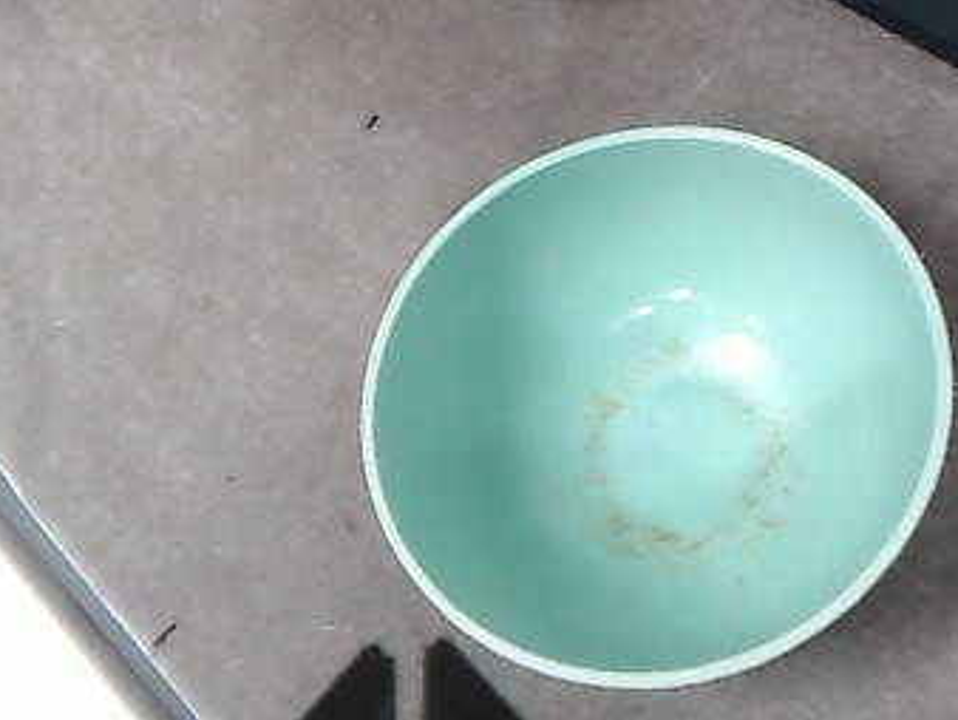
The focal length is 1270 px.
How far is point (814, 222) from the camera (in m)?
0.27
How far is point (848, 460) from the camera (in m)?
0.28
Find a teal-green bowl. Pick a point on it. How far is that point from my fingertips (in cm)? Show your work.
Where the fingertips would meet: pixel (412, 685), depth ≈ 12.3 cm
Teal-green bowl: pixel (658, 395), depth ≈ 31.2 cm
Forward = object depth − fingertip depth = 31.2 − 12.3 = 18.9 cm
Right of the fingertips ≈ 6.2 cm
Down from the fingertips ≈ -2.6 cm
Straight-line distance = √(forward² + right² + down²) = √(18.9² + 6.2² + (-2.6)²) = 20.1 cm
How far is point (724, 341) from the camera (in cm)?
30.6
